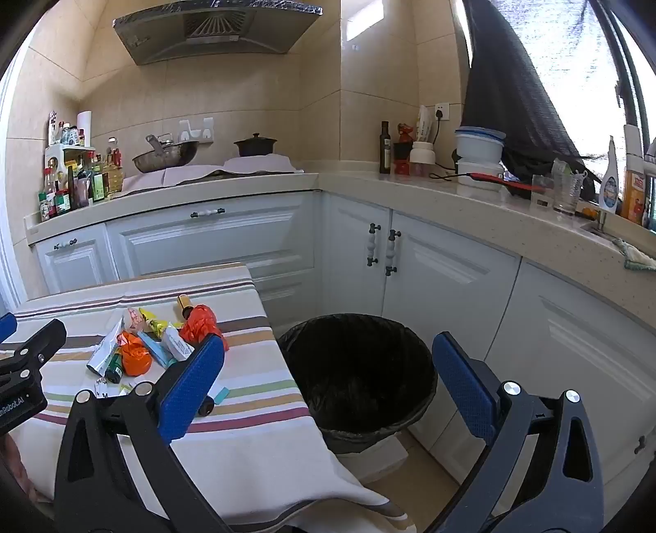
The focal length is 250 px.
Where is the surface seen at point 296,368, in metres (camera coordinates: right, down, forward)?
(-0.062, 0.197, 0.450)

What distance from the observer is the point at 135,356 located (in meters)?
0.227

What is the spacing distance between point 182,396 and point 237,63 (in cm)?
156.5

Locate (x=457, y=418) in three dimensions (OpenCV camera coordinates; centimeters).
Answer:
(31.2, 37.6, 47.3)

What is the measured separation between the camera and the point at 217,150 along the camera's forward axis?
45.87 inches

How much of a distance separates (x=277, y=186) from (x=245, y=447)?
31.38 inches

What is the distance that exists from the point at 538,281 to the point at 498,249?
0.092 meters

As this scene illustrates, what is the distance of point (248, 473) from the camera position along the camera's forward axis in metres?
0.150

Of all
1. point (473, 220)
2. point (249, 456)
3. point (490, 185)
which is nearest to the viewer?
point (249, 456)

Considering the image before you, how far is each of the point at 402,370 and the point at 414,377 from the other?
0.041 m

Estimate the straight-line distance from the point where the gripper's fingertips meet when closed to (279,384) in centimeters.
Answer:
16.6

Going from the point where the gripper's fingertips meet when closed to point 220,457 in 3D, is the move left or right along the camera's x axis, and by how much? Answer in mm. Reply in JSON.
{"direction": "left", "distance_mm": 98}

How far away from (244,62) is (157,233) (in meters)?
1.075

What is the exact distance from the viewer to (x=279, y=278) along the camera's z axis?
98.7cm

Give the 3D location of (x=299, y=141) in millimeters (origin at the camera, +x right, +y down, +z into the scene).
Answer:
(-174, -703, 1324)

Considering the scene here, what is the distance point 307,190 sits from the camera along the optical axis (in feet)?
2.947

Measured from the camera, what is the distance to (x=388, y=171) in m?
1.031

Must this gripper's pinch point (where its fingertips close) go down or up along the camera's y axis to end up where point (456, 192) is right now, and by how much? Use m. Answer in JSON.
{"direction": "up", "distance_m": 0.186}

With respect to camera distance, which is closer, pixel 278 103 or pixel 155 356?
pixel 155 356

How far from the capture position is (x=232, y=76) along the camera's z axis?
103.1cm

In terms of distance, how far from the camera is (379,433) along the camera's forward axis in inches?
10.19

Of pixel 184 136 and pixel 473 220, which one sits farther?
pixel 184 136

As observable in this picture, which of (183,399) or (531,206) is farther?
(531,206)

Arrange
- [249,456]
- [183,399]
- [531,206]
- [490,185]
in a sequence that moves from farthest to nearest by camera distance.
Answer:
[490,185] > [531,206] > [249,456] > [183,399]

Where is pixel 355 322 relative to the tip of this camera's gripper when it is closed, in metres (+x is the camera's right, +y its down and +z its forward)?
(0.050, 0.079, 0.366)

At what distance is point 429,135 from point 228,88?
42.29 inches

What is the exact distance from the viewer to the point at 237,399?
0.227 metres
